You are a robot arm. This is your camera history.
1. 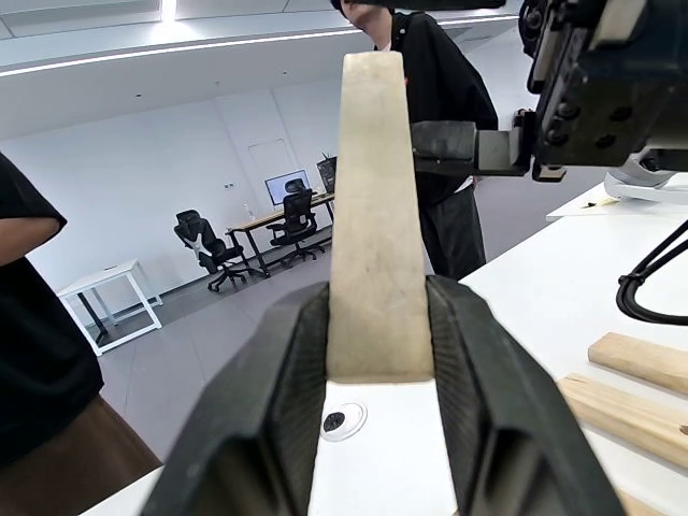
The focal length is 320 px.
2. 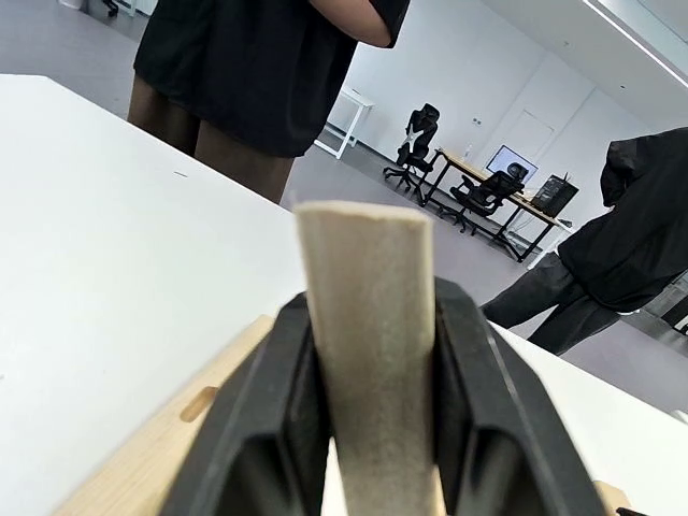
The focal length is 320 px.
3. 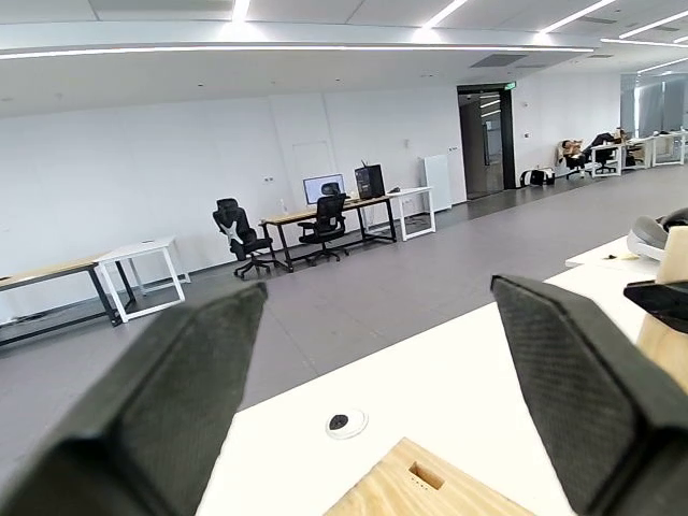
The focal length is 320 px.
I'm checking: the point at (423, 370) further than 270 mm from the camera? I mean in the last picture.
Yes
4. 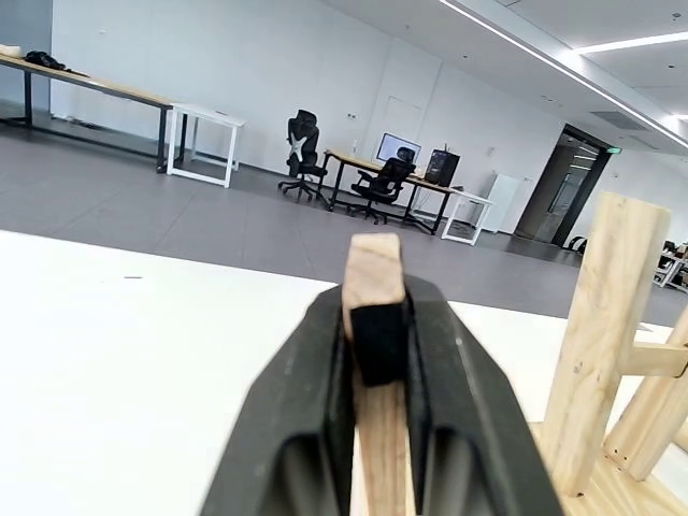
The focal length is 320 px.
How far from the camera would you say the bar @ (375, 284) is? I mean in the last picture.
Approx. 72 mm
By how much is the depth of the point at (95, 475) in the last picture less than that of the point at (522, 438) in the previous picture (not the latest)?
152 mm
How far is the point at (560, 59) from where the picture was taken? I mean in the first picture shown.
Approx. 117 mm
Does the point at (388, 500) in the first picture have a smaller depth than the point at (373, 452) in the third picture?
Yes
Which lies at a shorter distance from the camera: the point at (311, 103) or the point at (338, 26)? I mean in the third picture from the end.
The point at (338, 26)
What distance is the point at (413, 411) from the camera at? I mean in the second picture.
Approx. 68 mm
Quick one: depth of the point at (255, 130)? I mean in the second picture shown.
Approx. 717 mm
